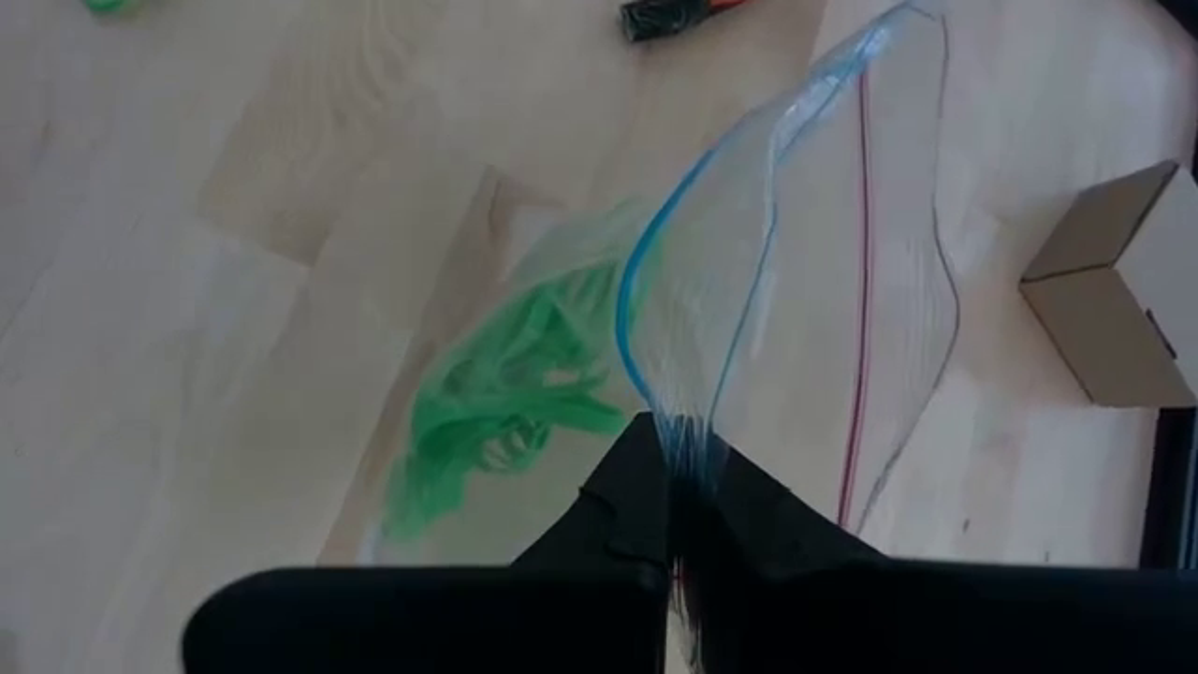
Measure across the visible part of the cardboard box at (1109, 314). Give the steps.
Real size ≈ 14.0 cm
Opposite edges: (1109, 182), (1109, 405)
Size in the image = 405 - 182 = 223 px
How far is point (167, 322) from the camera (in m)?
0.203
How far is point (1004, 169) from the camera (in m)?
0.375
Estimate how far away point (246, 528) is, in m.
0.205
